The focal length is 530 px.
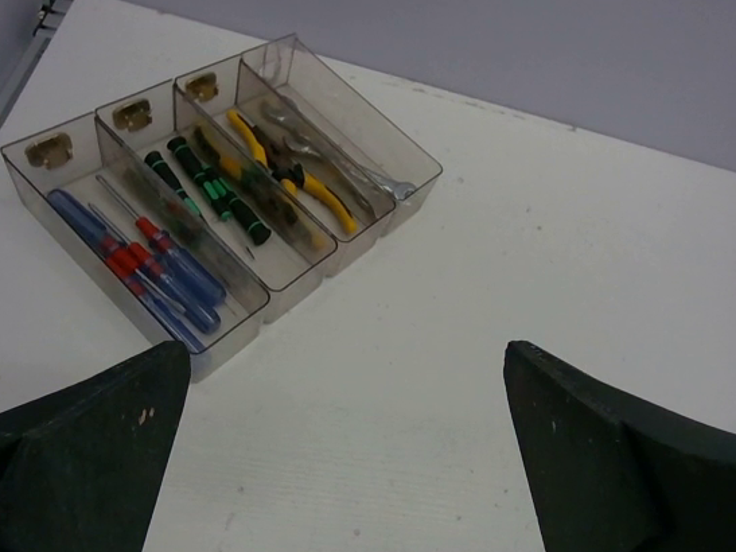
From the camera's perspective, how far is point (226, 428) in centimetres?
39.4

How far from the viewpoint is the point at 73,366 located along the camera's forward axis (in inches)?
15.23

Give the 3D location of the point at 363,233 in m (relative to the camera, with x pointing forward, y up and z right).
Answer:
(0.463, 0.037, -0.004)

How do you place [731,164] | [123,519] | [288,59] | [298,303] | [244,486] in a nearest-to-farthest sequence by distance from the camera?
[123,519] < [244,486] < [298,303] < [288,59] < [731,164]

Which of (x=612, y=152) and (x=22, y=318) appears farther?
(x=612, y=152)

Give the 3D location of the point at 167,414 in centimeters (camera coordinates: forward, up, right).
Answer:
(13.3, -3.6, -5.2)

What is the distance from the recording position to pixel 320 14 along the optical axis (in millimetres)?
629

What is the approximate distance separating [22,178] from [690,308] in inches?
27.00

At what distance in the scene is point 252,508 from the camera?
0.370 metres

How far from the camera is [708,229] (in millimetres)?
706

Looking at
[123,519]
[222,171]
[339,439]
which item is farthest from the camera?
[222,171]

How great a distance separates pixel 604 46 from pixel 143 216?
57.5 centimetres

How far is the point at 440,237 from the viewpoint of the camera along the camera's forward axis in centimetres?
55.8

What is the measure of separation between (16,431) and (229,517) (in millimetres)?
319

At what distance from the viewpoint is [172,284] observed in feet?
1.402

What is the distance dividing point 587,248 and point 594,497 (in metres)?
0.574

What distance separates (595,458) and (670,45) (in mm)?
724

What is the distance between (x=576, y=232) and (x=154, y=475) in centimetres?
59.3

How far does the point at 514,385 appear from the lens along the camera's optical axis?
13.9 centimetres

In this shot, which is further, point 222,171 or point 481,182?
point 481,182

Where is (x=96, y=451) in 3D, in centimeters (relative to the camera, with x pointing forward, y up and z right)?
(9.8, -3.3, -5.2)

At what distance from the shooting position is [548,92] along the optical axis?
2.331ft

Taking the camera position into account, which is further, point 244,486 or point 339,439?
point 339,439
